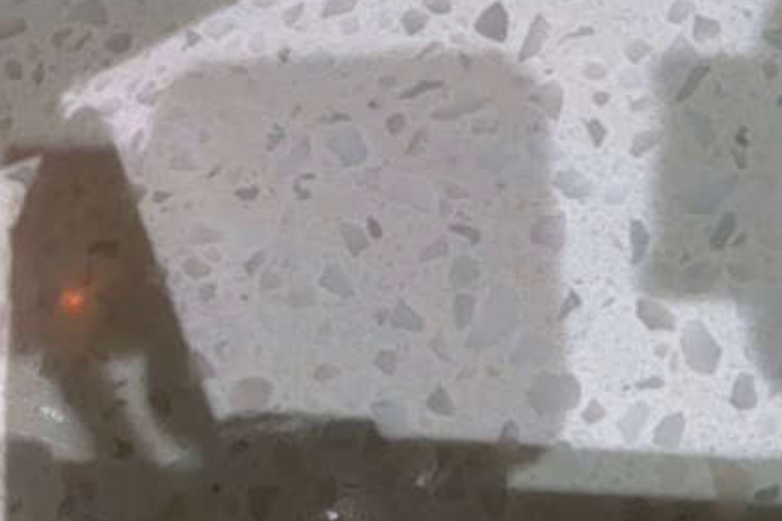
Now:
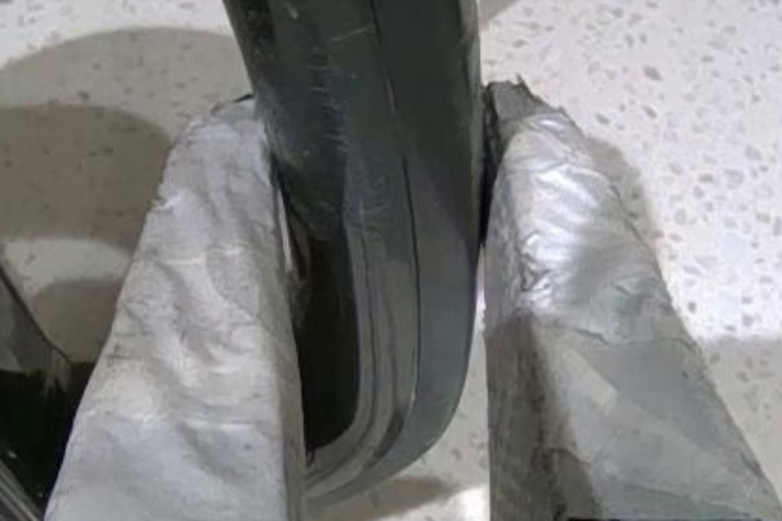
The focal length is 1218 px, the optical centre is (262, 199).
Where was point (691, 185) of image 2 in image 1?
out of view
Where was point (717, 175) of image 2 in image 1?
out of view
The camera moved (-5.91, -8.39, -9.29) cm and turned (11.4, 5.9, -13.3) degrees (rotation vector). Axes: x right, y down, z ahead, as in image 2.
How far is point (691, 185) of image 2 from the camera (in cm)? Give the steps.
Same point in image 1: out of view, so can't triangulate
Depth by eye ≈ 29.3 cm
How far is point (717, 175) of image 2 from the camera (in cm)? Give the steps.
Same point in image 1: out of view, so can't triangulate
Depth by eye ≈ 29.3 cm
